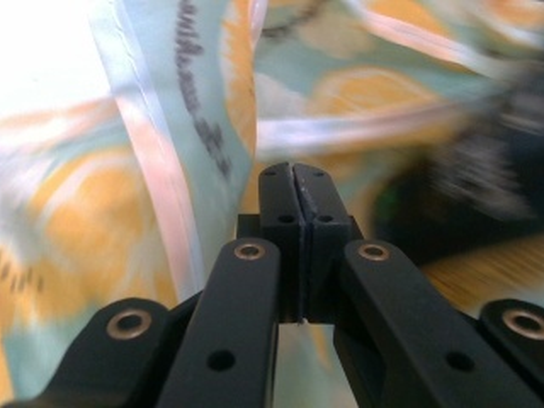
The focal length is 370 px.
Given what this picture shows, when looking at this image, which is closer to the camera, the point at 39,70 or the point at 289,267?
the point at 289,267

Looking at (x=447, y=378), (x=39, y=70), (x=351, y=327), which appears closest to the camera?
(x=447, y=378)

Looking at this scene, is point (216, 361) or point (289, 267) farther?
point (289, 267)

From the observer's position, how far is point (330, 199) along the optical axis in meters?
0.093

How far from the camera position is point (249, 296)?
0.064 meters

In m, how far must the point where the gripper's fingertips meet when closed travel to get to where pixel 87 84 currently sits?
0.116

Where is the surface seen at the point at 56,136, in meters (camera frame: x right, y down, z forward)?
(-0.091, -0.028, 0.153)

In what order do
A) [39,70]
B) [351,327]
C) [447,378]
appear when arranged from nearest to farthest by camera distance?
[447,378]
[351,327]
[39,70]

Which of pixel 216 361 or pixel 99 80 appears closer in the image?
pixel 216 361

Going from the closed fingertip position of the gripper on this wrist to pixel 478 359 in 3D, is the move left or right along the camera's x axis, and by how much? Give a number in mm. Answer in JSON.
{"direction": "right", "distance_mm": 25}

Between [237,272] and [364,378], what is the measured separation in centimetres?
3.1

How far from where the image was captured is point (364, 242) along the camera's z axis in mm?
81

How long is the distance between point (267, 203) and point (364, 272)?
1.27 inches

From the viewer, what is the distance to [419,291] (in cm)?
6.5

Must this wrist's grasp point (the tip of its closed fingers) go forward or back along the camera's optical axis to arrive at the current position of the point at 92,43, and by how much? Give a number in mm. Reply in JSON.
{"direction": "forward", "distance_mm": 68}

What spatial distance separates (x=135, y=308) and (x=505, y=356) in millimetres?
60

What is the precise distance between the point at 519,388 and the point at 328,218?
0.047 meters

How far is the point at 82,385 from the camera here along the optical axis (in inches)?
1.92

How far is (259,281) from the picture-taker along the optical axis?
0.223 feet

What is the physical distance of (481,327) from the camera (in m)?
0.061

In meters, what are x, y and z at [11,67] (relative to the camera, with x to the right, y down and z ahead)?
(-0.116, -0.061, 0.161)

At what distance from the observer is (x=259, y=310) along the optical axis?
61 millimetres

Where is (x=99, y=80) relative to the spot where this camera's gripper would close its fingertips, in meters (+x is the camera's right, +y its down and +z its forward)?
(-0.082, -0.052, 0.059)

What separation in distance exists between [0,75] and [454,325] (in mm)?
193

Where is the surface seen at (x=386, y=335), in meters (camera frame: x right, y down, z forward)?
(0.018, 0.020, 0.057)

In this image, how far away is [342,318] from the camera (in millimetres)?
80
